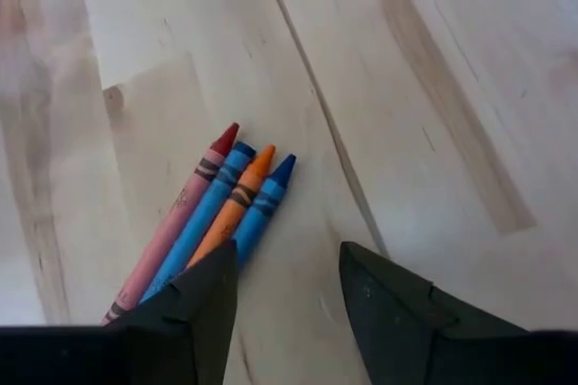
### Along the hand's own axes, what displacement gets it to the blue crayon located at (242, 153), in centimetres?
1.6 to the left, 2.7 up, 2.5 forward

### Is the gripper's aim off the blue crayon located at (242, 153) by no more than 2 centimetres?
no

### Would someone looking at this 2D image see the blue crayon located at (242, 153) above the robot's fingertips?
yes

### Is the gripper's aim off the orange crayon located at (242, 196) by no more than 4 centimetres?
yes

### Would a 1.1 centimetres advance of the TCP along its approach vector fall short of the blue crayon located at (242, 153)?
yes

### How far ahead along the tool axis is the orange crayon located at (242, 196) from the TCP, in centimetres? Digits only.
1.6

